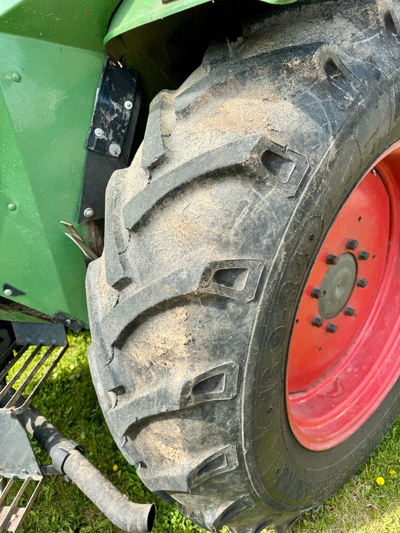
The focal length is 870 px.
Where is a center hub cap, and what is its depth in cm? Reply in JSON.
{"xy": [338, 286], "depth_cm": 269.7}
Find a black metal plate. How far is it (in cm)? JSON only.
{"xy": [110, 136], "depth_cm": 240.8}
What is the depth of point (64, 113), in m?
2.344
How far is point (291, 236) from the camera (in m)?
2.108
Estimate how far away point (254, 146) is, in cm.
203.4
